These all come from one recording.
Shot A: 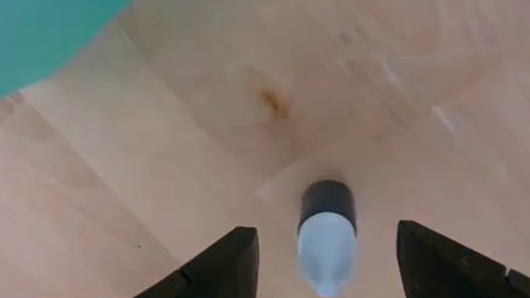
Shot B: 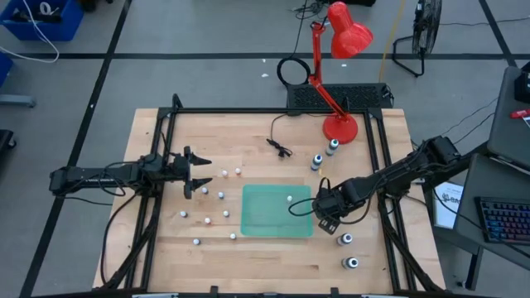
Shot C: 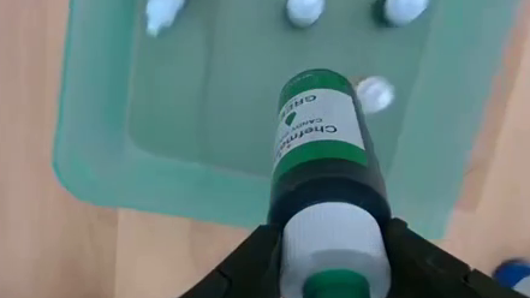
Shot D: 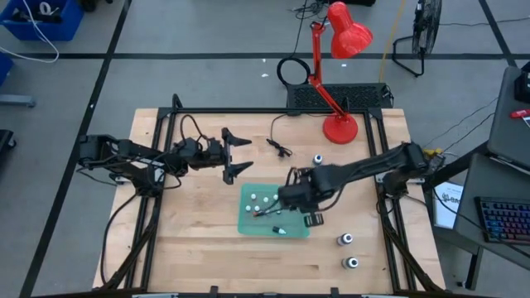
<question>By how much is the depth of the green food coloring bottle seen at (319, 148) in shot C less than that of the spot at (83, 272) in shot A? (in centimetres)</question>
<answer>6.0 centimetres</answer>
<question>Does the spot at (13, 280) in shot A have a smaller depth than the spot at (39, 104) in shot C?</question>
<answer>yes</answer>
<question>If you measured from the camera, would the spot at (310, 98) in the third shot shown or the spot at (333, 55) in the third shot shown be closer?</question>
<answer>the spot at (310, 98) in the third shot shown</answer>
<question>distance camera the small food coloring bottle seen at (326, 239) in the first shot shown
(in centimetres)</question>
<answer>approx. 11.2 centimetres</answer>
